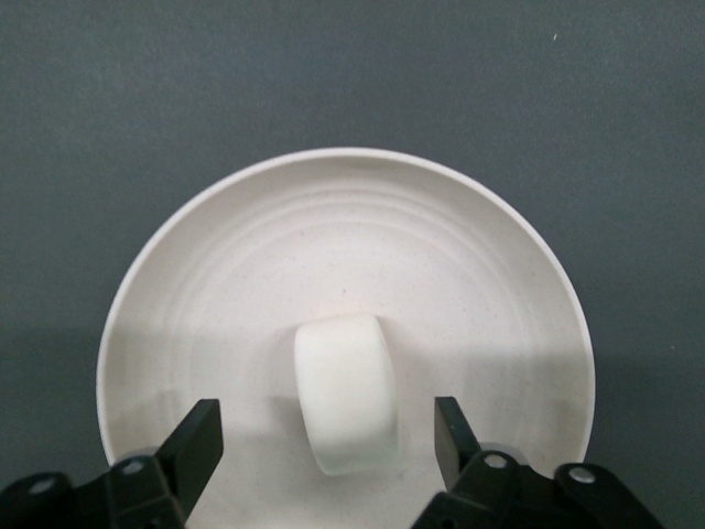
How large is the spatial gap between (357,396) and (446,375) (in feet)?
0.156

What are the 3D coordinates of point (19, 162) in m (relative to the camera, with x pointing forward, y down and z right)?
(0.187, -0.047, -0.148)

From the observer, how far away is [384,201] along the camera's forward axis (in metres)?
0.181

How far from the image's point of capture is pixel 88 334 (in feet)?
0.643

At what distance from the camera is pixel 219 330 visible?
7.22 inches

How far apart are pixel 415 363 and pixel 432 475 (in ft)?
0.177

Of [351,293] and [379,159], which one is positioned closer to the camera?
[379,159]

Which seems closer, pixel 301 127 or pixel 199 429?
pixel 199 429

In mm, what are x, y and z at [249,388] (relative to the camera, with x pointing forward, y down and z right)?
(189, 53, -47)

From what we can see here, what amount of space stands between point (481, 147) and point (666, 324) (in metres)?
0.120

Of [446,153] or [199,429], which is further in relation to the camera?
[446,153]

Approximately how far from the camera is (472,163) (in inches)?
7.44

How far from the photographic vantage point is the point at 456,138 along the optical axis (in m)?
0.188

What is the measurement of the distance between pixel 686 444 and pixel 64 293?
0.987 feet

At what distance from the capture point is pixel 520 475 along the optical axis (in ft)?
0.347

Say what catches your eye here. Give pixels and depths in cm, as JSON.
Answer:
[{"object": "plate", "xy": [220, 277], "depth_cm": 17.9}, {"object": "bun", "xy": [344, 395], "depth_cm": 16.7}]

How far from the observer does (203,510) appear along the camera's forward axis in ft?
0.599

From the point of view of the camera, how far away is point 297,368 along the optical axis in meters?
0.173
